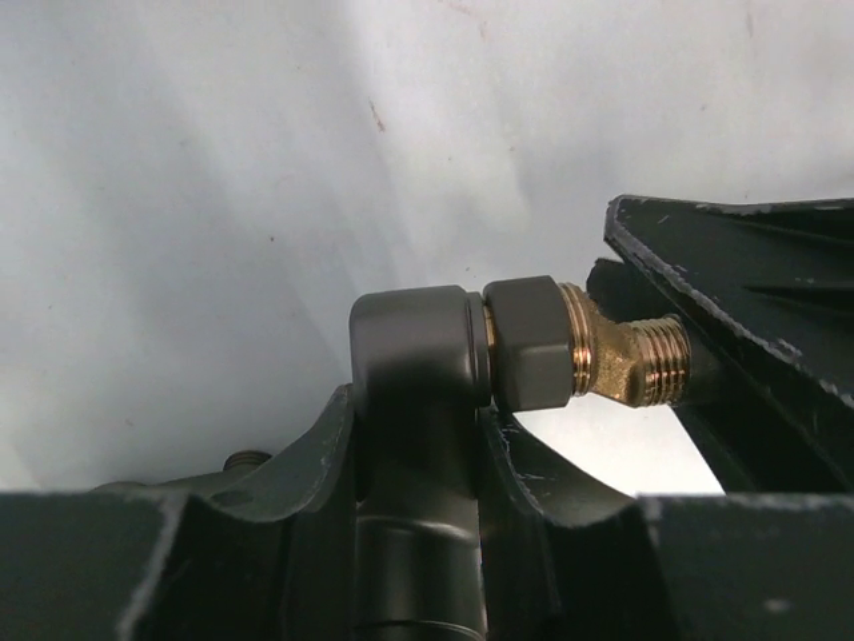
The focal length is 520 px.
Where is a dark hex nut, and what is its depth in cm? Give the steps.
Pixel: (531, 367)
Opposite edges: (524, 279), (537, 408)
Apparent size = √((537 − 524)² + (408 − 279)²) = 130 px
Physical size ≈ 2.8 cm
Depth = focal length × physical size / apparent size = 520 × 2.8 / 130 = 11.2 cm
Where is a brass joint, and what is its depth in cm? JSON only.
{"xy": [635, 363], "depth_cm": 11.3}
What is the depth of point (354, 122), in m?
0.154
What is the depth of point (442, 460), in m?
0.114
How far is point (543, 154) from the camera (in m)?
0.173
